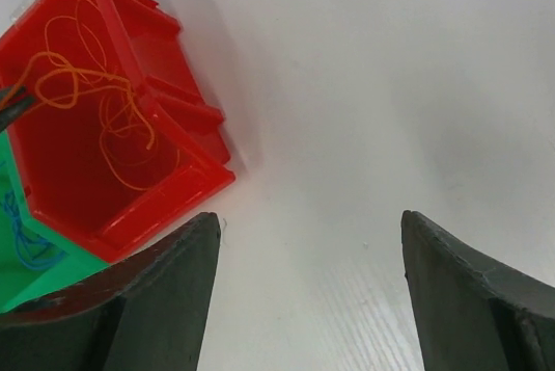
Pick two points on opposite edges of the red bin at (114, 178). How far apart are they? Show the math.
Real span ≈ 13.9 cm
Edges: (16, 165), (181, 49)
Span in the image = √((181 - 16)² + (165 - 49)²) = 202 px
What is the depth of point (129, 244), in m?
0.32
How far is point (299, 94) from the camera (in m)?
0.30
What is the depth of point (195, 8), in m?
0.35
